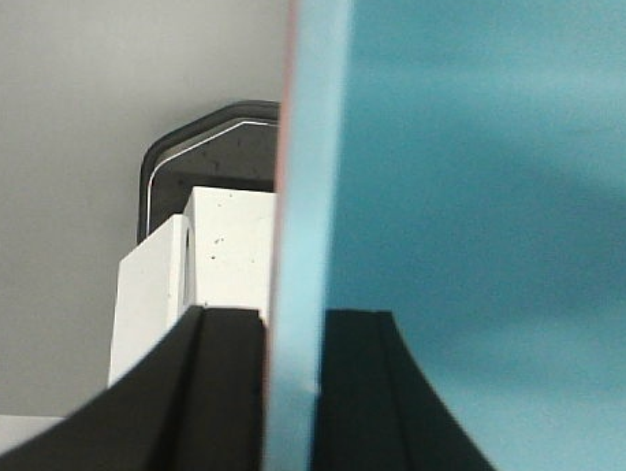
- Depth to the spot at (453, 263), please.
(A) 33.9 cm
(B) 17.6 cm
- (B) 17.6 cm
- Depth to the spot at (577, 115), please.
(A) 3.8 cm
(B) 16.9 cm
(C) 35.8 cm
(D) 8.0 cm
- (B) 16.9 cm
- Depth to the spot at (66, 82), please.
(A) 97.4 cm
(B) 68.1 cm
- (A) 97.4 cm
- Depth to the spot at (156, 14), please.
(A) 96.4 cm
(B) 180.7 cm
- (A) 96.4 cm
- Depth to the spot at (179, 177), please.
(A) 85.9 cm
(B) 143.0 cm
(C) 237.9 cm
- (A) 85.9 cm
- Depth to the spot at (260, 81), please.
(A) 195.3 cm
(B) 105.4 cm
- (B) 105.4 cm
